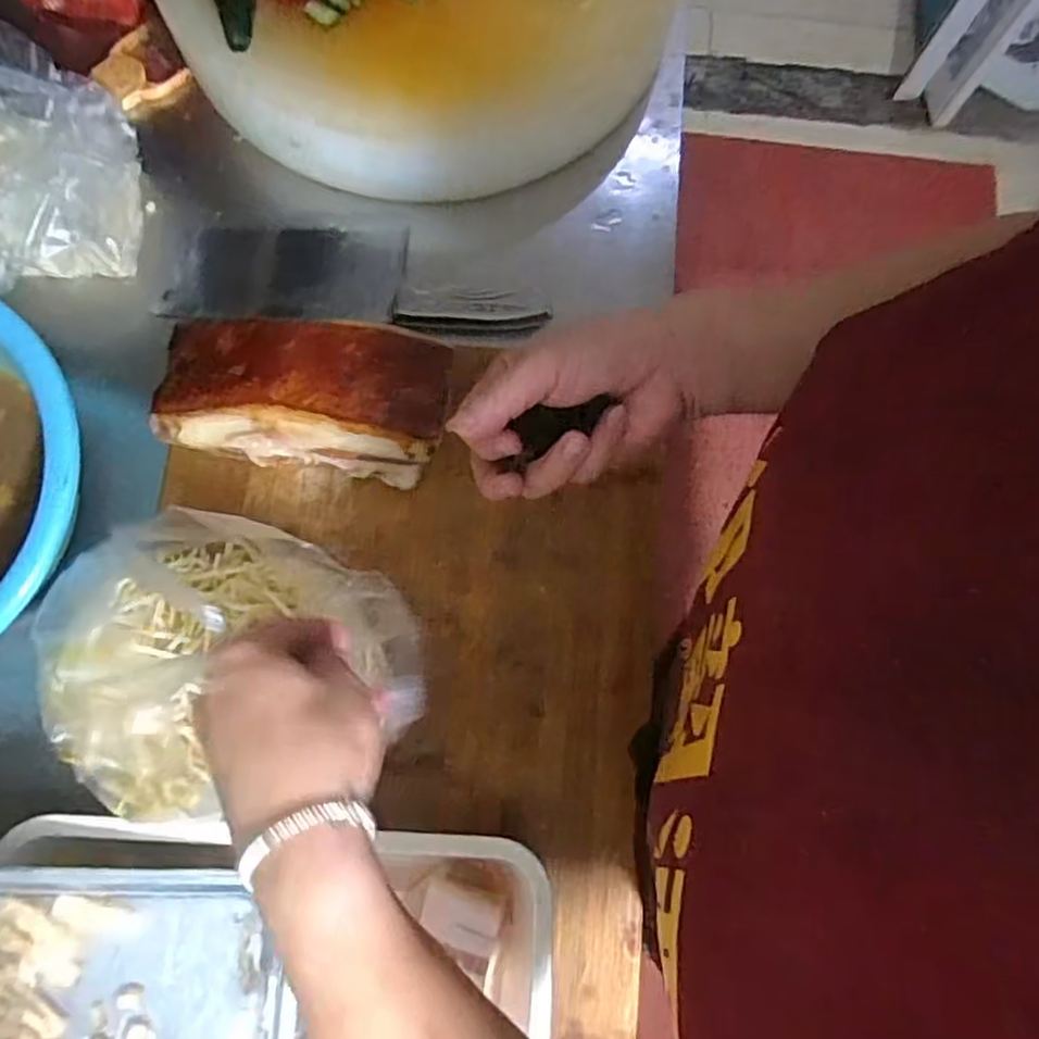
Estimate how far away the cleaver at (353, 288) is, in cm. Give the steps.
Edge pixels: (160, 293), (552, 317)
Real span ~ 29.9 cm
Span in pixels = sqrt((552 - 160)**2 + (317 - 293)**2) = 393 px
Focal length ~ 730 px
Depth = focal length * real span / span in pixels = 730 * 29.9 / 393 = 55.5 cm
